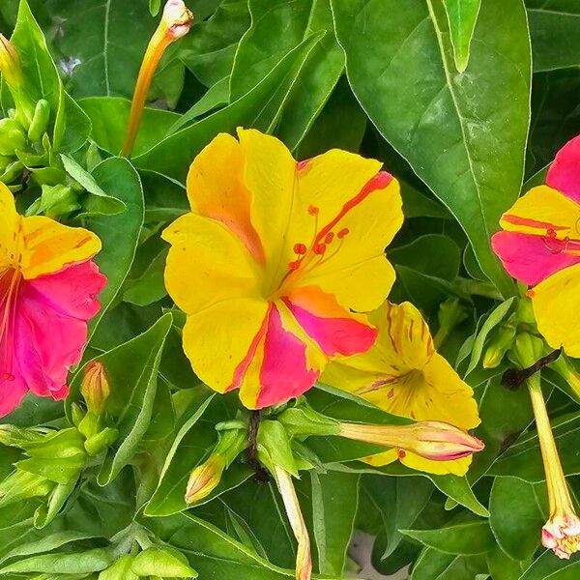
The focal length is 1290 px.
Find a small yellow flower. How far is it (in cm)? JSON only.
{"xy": [408, 383], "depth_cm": 20.0}
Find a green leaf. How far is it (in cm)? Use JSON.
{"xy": [229, 118], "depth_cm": 17.8}
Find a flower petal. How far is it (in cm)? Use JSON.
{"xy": [54, 327], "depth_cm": 16.7}
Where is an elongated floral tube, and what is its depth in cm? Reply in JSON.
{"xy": [418, 438], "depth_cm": 17.0}
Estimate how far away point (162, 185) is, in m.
0.182
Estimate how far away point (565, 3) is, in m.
0.199
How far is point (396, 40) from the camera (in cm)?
18.4
